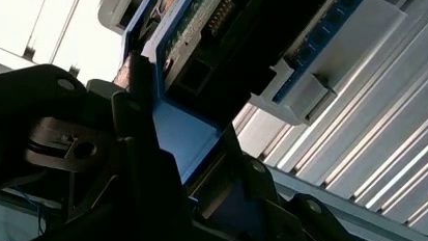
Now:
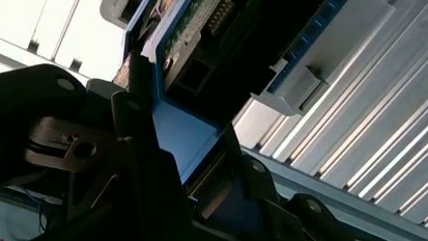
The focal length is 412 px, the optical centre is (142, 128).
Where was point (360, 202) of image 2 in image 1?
[366, 212]
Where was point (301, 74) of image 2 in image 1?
[307, 82]
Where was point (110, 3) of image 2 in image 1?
[109, 8]
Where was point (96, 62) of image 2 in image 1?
[94, 68]
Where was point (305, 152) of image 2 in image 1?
[310, 162]
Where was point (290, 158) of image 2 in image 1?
[295, 168]
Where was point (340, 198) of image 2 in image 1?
[346, 209]
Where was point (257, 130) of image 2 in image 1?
[262, 139]
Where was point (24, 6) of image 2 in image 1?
[19, 12]
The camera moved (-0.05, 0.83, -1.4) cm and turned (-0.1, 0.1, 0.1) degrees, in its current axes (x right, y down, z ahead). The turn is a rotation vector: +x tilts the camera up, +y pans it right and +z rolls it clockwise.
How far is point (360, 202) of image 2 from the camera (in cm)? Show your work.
Match in image 1: (366, 212)
Lens distortion: small
Corrected for the turn = (366, 212) rotated by (0.1, -0.1, -0.1) degrees = (365, 211)
Parallax in y = 211 − 202 = 9 px, too small to triangulate
Depth ≈ 45.4 cm
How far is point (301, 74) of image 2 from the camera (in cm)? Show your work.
Match in image 1: (307, 82)
Lens distortion: small
Corrected for the turn = (307, 82) rotated by (0.1, -0.1, -0.1) degrees = (306, 81)
Parallax in y = 81 − 74 = 7 px, too small to triangulate
Depth ≈ 35.9 cm
